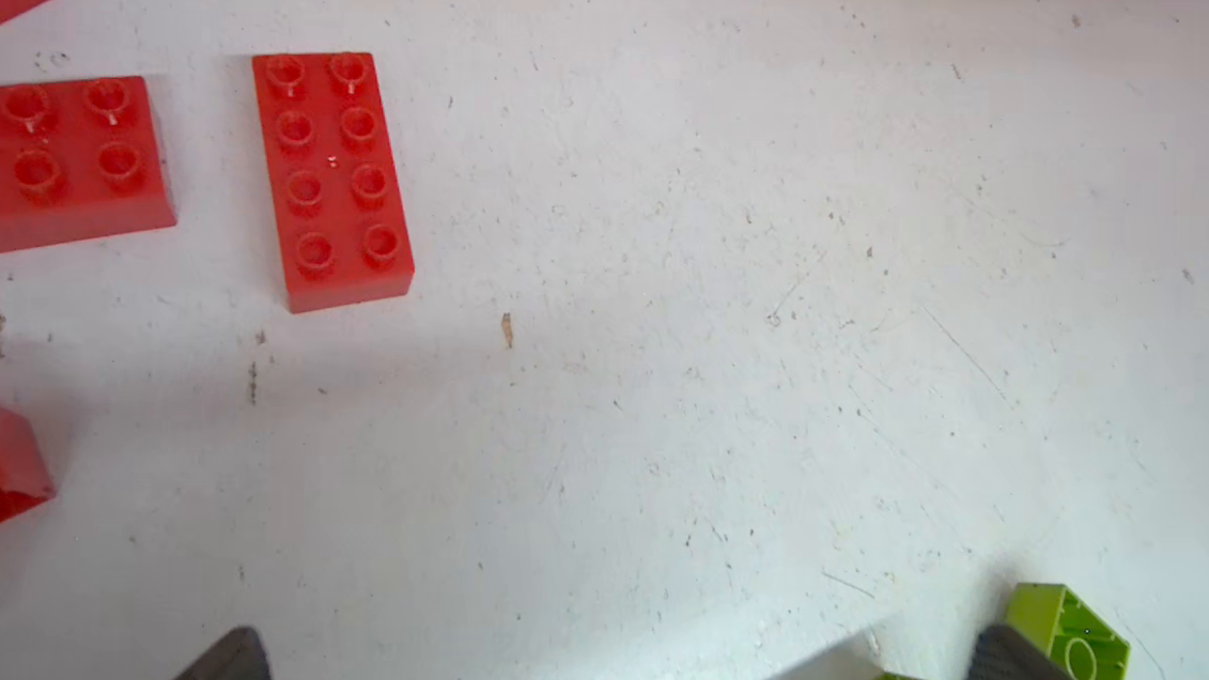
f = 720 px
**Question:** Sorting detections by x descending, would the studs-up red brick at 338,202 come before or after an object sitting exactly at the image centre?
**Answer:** after

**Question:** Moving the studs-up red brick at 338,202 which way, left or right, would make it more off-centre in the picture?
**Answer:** left

